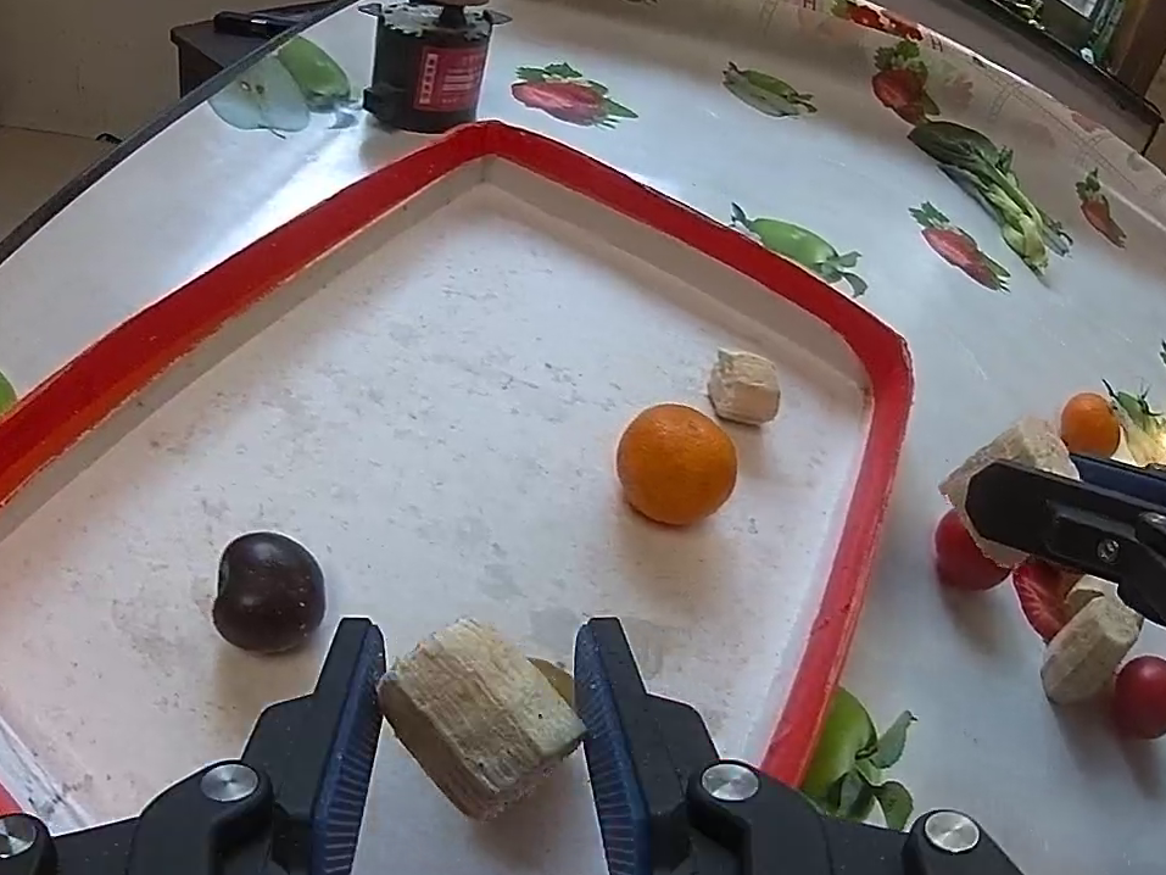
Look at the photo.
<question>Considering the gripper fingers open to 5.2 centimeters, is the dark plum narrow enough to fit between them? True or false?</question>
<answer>True.</answer>
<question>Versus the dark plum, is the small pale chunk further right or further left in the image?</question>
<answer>Right.</answer>
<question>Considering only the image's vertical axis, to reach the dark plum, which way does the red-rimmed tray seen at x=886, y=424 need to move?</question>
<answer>Down.</answer>
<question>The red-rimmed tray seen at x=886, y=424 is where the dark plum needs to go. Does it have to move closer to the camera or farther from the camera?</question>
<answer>Farther.</answer>
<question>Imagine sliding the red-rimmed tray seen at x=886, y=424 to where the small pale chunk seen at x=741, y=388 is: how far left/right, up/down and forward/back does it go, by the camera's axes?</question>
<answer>6.0 centimeters left; 1.1 centimeters up; 0.6 centimeters back.</answer>
